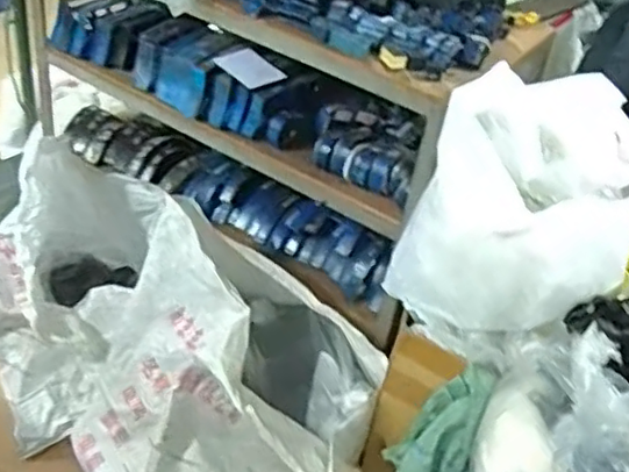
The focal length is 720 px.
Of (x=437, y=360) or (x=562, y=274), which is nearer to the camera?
(x=562, y=274)

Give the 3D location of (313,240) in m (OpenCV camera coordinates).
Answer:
(0.001, 0.008, 1.734)

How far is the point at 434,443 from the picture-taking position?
4.382ft

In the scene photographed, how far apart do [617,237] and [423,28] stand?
1.828 feet

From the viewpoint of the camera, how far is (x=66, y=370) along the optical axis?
5.940 feet

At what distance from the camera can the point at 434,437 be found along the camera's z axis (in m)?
1.34

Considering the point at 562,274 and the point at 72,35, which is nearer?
the point at 562,274

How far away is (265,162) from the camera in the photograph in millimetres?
1627

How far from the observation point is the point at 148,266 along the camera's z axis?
158.8cm

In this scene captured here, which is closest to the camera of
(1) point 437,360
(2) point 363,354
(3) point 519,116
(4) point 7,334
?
(3) point 519,116

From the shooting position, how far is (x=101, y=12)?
5.729 ft

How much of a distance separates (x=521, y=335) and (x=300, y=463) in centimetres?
45.7

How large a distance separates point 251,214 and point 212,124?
25.4cm

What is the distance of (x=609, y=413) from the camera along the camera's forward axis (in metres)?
0.87

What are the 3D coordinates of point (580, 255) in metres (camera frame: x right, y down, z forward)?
(0.424, 0.031, 1.110)

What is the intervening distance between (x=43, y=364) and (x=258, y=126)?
0.77 m

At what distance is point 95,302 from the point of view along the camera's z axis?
5.459 ft

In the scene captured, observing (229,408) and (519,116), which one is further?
(229,408)

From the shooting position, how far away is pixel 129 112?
7.143 ft

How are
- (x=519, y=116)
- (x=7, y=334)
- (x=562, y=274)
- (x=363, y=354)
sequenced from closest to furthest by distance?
(x=562, y=274) < (x=519, y=116) < (x=363, y=354) < (x=7, y=334)

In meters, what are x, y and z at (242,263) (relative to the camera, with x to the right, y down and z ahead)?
(-0.153, 0.057, 1.617)

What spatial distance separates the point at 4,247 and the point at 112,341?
11.73 inches

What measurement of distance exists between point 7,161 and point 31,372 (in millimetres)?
872
